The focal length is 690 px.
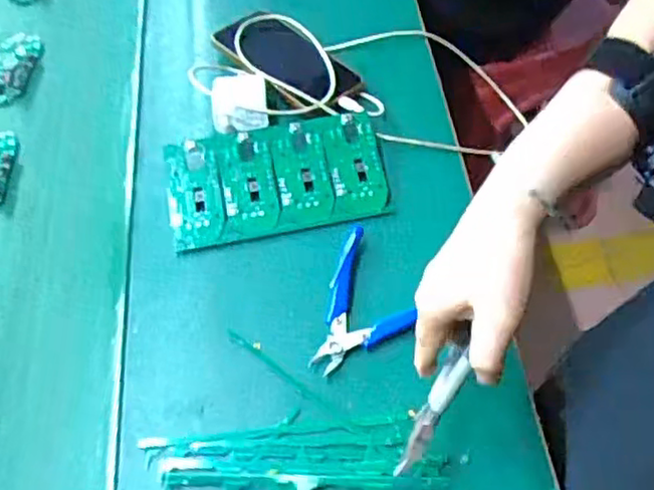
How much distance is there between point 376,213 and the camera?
592mm

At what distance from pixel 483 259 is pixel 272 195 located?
255 millimetres

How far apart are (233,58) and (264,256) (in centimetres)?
22.4

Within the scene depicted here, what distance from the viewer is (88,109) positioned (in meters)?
0.672

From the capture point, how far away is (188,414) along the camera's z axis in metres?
0.498

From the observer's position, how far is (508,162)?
0.388 metres

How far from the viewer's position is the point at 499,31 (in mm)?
1029

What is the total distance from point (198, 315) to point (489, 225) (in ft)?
0.847

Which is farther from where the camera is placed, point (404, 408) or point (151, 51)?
point (151, 51)

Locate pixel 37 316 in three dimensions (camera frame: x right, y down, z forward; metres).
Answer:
(-0.235, 0.058, 0.559)

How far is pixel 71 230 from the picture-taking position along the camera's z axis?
603mm

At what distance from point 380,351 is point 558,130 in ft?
0.724

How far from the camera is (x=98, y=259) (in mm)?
587

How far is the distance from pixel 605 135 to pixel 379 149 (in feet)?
0.901

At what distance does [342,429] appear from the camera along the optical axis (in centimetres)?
48.8

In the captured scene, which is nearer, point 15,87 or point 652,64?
point 652,64

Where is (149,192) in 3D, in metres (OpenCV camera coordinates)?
(-0.159, -0.047, 0.614)

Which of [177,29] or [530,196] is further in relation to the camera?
[177,29]

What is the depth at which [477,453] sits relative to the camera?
1.553 ft

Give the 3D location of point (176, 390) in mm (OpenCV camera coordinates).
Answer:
(-112, 108, 510)

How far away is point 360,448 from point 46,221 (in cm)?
34.0

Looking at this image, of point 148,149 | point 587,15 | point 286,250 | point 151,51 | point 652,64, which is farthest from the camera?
point 587,15

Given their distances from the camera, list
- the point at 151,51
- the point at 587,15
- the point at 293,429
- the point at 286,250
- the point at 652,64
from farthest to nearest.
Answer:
the point at 587,15 → the point at 151,51 → the point at 286,250 → the point at 293,429 → the point at 652,64
